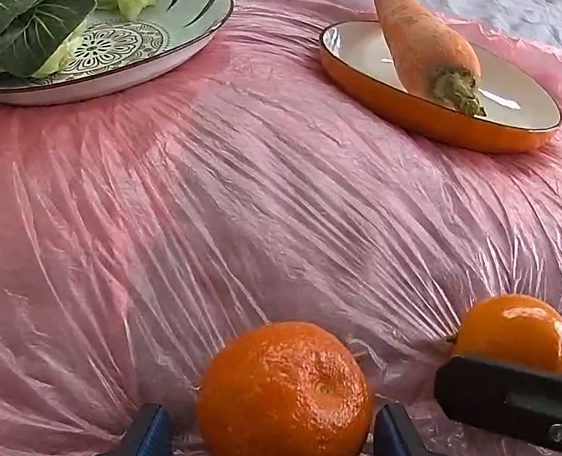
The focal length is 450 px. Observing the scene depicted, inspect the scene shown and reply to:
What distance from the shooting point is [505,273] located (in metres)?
0.154

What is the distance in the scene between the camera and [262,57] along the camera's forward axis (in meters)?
0.265

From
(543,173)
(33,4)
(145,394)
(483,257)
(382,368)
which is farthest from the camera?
(543,173)

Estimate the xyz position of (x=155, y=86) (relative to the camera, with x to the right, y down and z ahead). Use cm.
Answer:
(-6.4, -7.6, 22.1)

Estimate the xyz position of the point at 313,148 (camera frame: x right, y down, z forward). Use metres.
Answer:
(0.014, -0.035, 0.194)

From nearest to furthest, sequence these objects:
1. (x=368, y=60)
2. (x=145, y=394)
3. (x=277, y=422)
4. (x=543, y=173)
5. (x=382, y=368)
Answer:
(x=277, y=422) < (x=145, y=394) < (x=382, y=368) < (x=543, y=173) < (x=368, y=60)

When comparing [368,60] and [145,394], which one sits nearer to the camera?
[145,394]

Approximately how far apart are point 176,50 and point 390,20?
0.489ft

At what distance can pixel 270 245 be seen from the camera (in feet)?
0.490

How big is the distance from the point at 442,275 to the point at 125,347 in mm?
108

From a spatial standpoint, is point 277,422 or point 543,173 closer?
point 277,422

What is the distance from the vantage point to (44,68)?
0.212 m

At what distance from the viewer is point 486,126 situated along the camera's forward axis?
0.217 metres

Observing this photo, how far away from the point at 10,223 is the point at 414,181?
160 mm

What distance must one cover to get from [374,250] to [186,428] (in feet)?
0.291

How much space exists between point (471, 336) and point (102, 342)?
0.347 ft

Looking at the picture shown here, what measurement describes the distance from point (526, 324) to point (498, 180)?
0.110 meters

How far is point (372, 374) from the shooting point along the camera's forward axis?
0.410 feet

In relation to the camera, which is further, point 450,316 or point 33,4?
point 33,4

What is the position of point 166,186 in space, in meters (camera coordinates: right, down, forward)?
(-0.042, -0.016, 0.160)

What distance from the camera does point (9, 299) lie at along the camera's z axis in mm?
112

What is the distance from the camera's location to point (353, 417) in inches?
3.65

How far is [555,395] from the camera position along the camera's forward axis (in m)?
0.082
